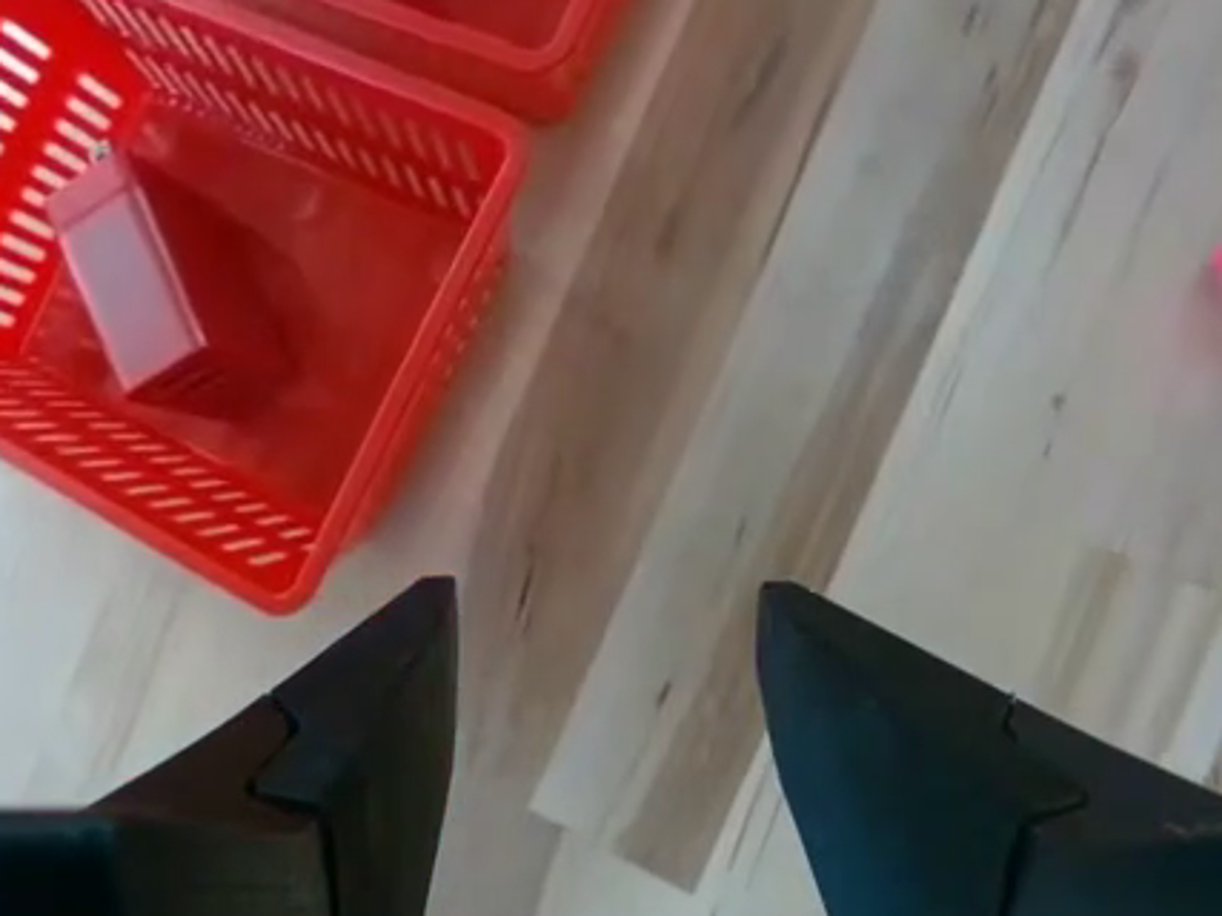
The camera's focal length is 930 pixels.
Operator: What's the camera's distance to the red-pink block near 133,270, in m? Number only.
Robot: 0.216
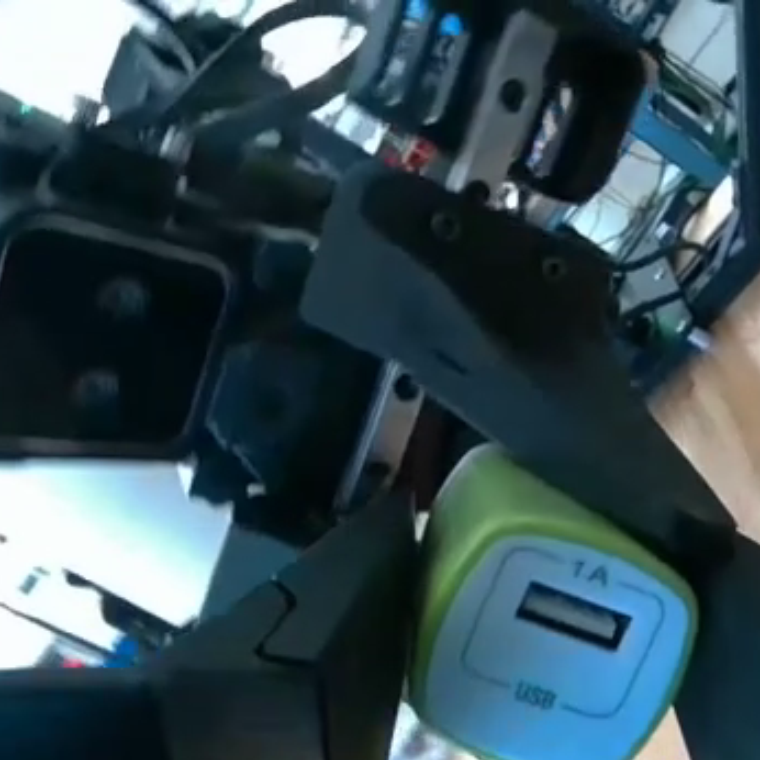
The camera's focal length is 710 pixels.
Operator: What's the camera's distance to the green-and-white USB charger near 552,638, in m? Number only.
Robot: 0.077
